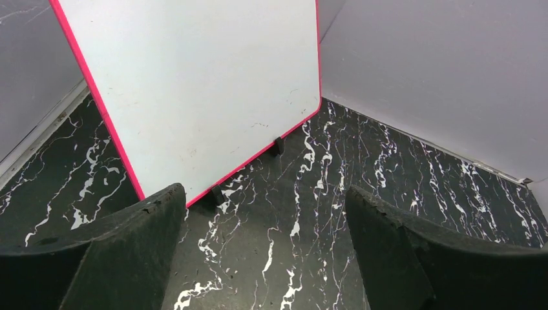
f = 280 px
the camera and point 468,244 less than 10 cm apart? yes
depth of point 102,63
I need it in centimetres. 25.1 cm, roughly.
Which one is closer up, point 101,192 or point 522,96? I'd say point 101,192.
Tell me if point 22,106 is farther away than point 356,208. yes
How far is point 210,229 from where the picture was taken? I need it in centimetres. The camera is 39.6 cm from point 210,229.
